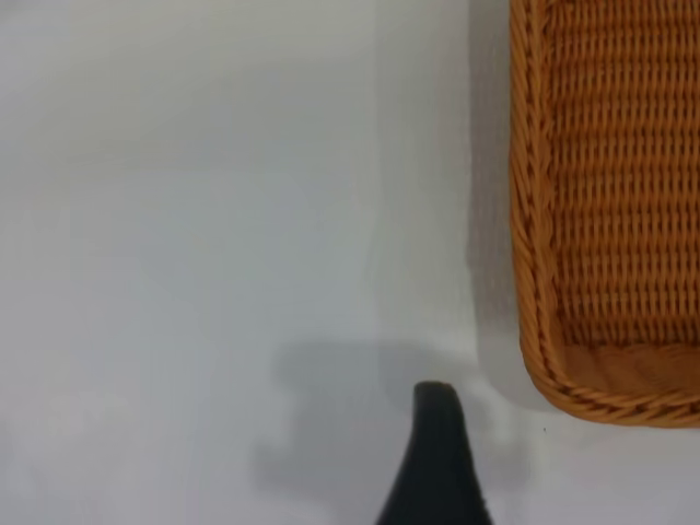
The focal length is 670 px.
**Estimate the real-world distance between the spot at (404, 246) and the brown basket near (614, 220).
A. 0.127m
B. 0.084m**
A. 0.127m

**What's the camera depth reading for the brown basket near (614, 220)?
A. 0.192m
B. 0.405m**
B. 0.405m

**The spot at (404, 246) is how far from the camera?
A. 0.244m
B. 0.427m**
B. 0.427m

